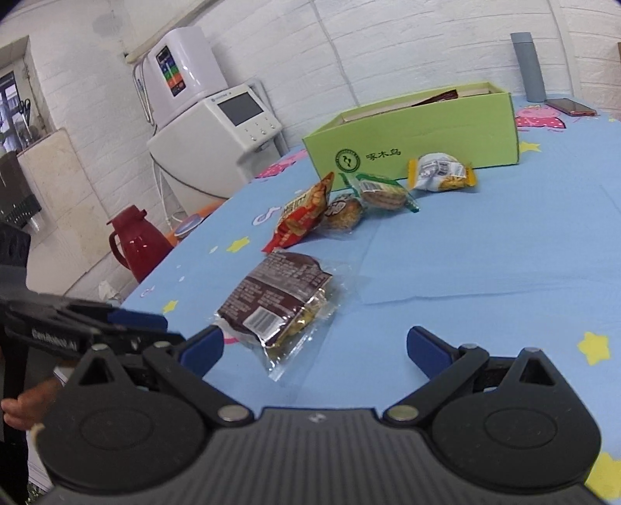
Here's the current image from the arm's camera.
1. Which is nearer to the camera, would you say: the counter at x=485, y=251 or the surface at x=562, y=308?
the surface at x=562, y=308
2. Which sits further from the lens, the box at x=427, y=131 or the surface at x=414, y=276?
the box at x=427, y=131
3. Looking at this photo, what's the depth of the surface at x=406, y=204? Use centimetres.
29.7cm
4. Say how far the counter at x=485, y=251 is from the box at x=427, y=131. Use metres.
0.184m
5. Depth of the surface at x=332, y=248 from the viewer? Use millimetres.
294mm
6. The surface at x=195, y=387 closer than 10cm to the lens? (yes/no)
yes
